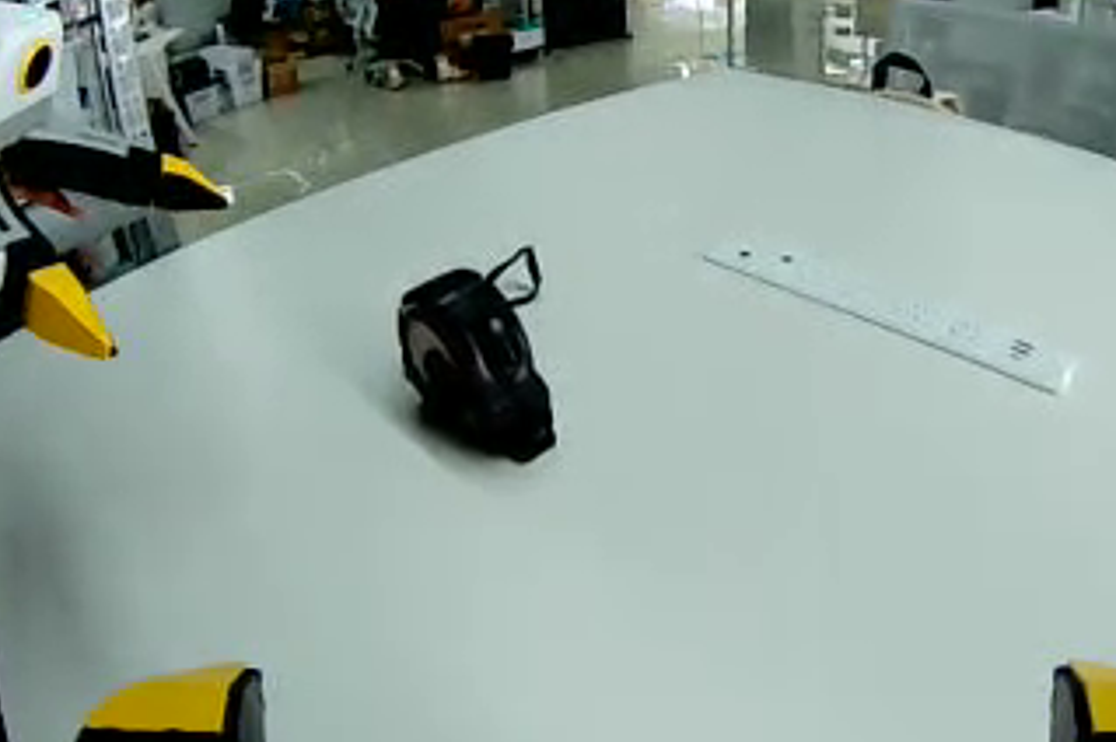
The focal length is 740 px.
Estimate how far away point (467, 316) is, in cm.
36.8
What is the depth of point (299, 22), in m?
4.981
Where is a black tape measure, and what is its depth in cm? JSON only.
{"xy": [467, 358], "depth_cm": 36.7}
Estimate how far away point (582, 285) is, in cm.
55.7
